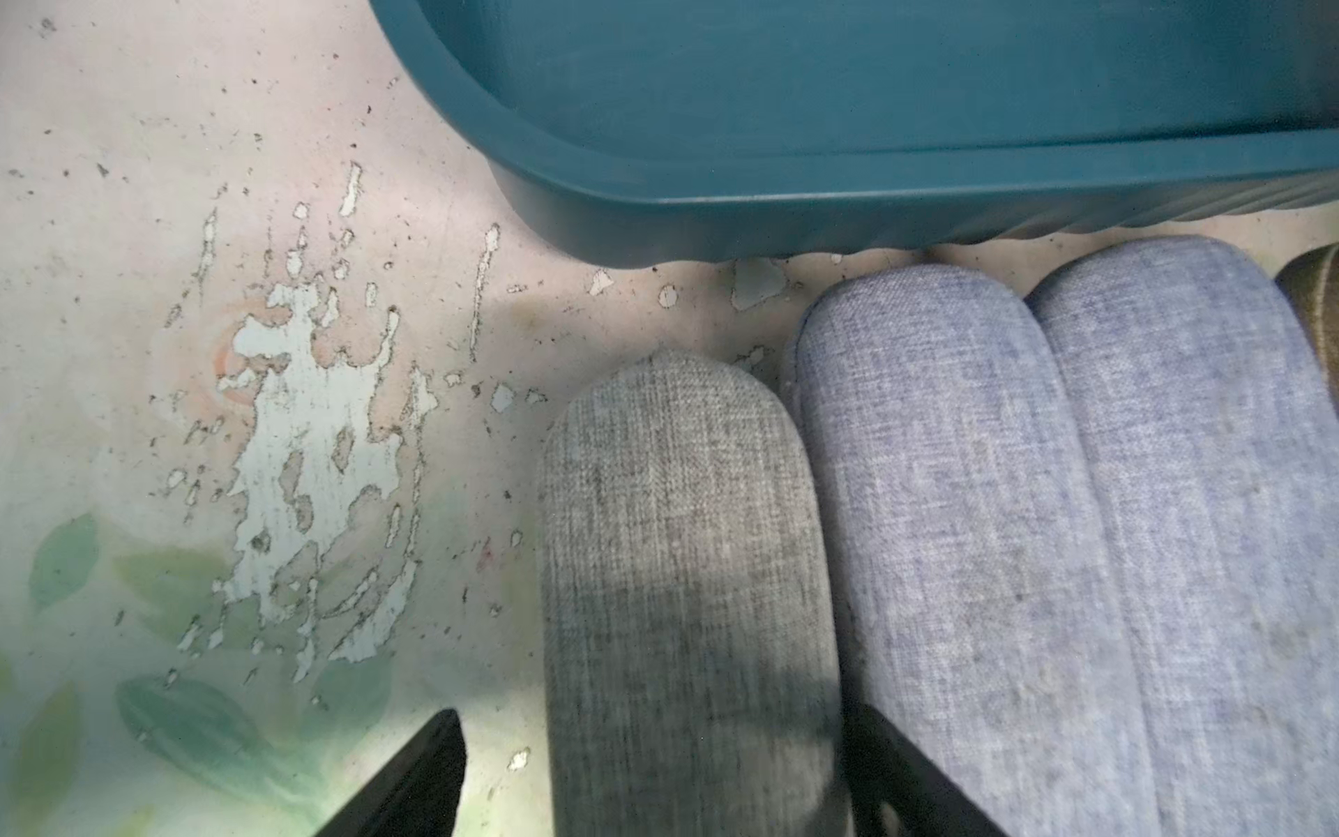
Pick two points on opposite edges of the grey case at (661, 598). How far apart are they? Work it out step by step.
Real size ≈ 5.3 cm
Edges: (542, 604), (829, 590)
Apparent size = √((829 − 542)² + (604 − 590)²) = 287 px
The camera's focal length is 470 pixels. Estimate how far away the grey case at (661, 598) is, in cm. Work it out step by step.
Distance = focal length × real size ÷ apparent size = 470 × 5.3 ÷ 287 = 8.7 cm
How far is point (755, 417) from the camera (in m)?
0.091
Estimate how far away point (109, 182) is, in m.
0.139
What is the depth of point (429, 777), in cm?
7.8
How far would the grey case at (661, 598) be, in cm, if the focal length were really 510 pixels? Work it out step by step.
Distance = focal length × real size ÷ apparent size = 510 × 5.3 ÷ 287 = 9.4 cm
